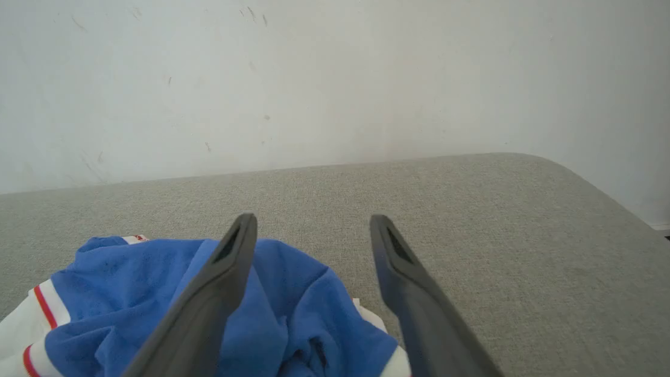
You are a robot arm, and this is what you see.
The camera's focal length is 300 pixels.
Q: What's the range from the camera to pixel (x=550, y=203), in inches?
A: Looks like 13.1 in.
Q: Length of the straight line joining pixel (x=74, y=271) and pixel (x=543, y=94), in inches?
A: approx 25.8 in
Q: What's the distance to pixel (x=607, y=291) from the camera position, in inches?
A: Somewhere near 9.2 in.
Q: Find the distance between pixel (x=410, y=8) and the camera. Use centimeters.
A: Pixel (x=410, y=8) sits about 42.6 cm away.
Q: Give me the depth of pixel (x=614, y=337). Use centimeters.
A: 20.1 cm, roughly.
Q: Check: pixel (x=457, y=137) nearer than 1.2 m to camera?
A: yes
